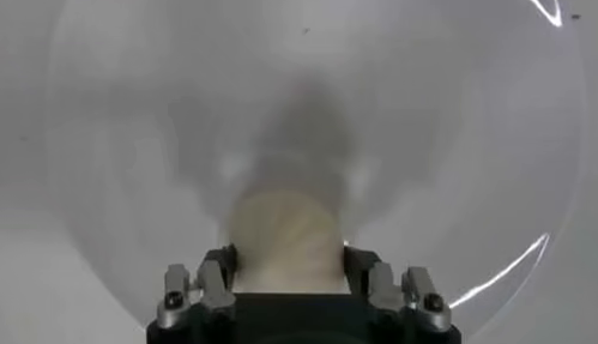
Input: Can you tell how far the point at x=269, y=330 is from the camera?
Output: 0.146 metres.
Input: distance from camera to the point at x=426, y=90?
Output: 0.257 metres.
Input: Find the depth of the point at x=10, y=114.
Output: 0.238 metres.
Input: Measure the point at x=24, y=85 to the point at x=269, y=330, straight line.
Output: 0.219 metres.
